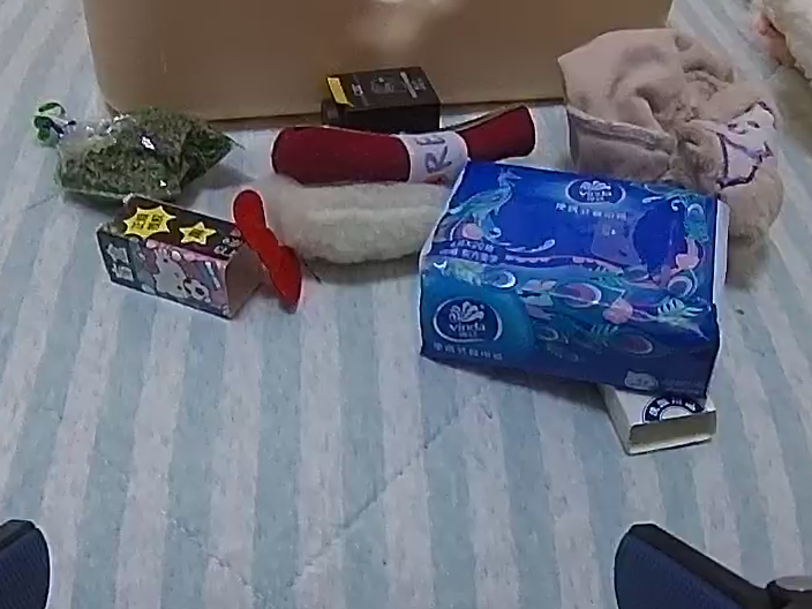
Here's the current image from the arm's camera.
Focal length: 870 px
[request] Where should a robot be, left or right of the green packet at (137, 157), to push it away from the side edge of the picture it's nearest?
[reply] Left
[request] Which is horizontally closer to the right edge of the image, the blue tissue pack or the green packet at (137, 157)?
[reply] The blue tissue pack
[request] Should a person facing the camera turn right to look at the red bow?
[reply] Yes
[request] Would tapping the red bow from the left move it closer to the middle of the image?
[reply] Yes
